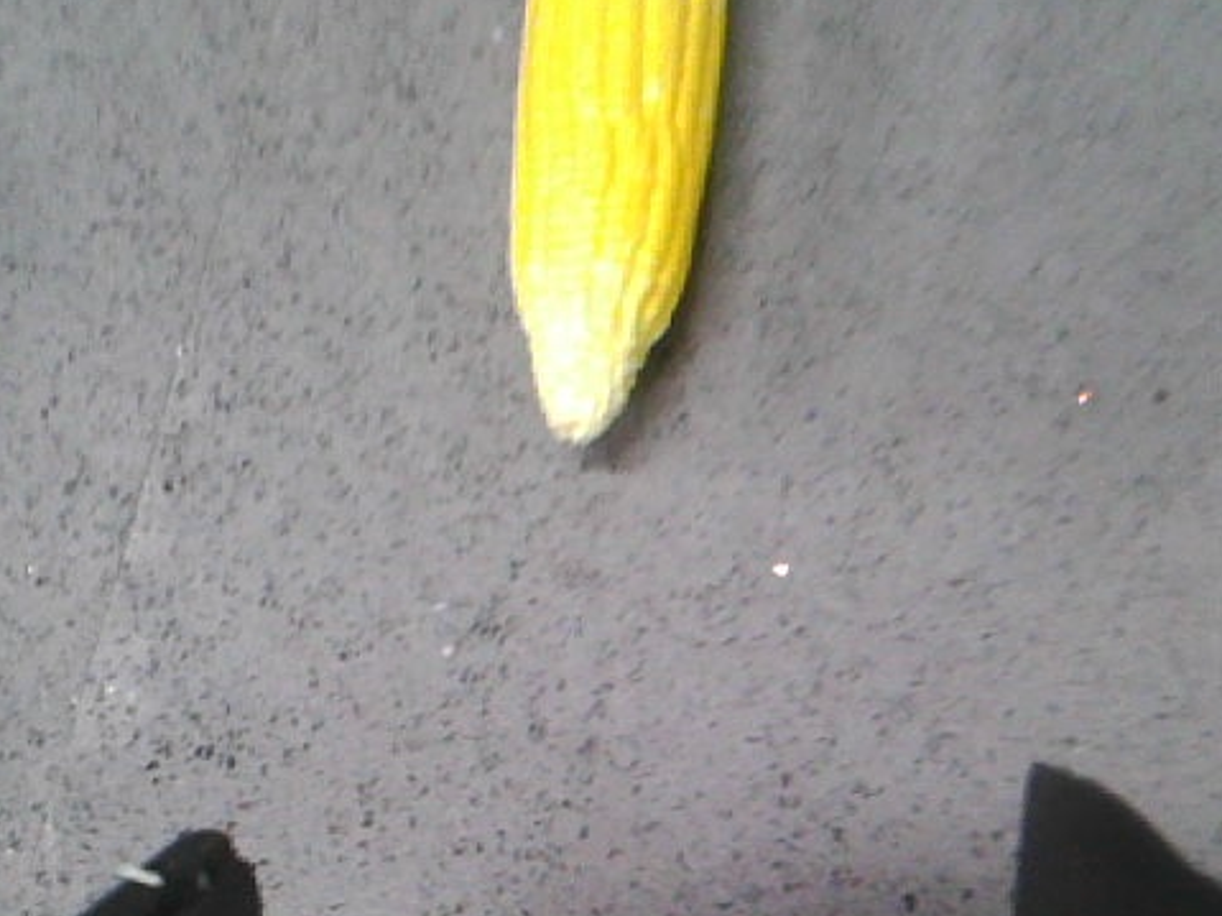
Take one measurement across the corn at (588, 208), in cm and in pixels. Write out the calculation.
True span ≈ 4.2 cm
Opposite edges: (512, 201), (695, 218)
Apparent span = √((695 − 512)² + (218 − 201)²) = 184 px
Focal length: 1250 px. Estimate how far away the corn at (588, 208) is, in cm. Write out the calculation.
Depth = focal length × true span ÷ apparent span = 1250 × 4.2 ÷ 184 = 28.5 cm
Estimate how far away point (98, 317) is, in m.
0.313
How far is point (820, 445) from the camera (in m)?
0.295
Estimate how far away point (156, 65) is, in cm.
35.2
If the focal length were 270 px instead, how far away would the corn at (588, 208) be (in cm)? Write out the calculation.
Depth = focal length × true span ÷ apparent span = 270 × 4.2 ÷ 184 = 6.2 cm
